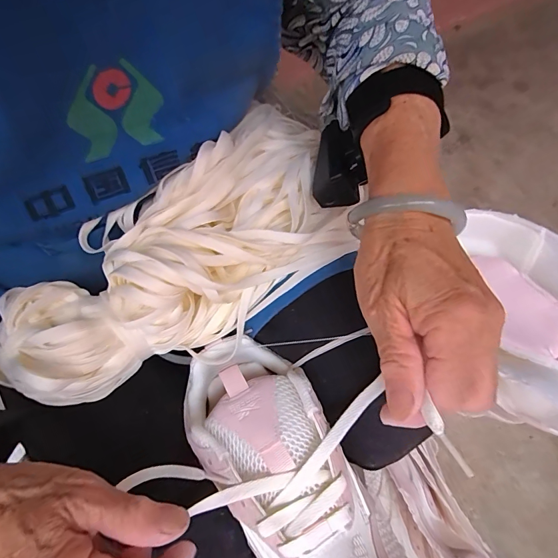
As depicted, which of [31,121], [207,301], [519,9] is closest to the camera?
[31,121]

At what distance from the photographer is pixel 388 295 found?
0.199 metres

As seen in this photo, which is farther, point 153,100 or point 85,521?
point 153,100

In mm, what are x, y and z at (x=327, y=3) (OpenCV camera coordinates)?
(34, -195, 277)

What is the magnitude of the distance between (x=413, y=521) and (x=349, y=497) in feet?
0.462

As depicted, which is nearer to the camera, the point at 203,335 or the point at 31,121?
the point at 31,121

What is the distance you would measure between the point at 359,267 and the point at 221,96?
0.176 m

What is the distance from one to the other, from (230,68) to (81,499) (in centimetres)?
28.4

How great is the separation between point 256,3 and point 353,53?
0.237 feet

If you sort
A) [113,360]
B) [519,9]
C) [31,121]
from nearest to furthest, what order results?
[31,121]
[113,360]
[519,9]

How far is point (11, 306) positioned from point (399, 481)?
35.1 cm

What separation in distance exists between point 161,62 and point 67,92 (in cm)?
6.2

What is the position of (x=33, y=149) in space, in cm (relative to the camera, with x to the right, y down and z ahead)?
(-15.3, -8.1, 23.1)

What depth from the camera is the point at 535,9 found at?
3.813ft

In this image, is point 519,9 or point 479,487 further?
point 519,9

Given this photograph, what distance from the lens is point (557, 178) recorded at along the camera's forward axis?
0.935 meters

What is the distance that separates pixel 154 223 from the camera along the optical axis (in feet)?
0.914

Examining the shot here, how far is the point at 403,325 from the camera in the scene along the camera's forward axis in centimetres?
19.8

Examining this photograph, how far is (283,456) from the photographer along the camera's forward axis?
238 mm

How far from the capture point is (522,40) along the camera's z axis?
113.3cm

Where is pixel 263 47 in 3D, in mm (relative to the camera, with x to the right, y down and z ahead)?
(-12, -163, 272)

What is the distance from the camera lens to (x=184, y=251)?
0.261 metres

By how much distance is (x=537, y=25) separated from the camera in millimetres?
1132
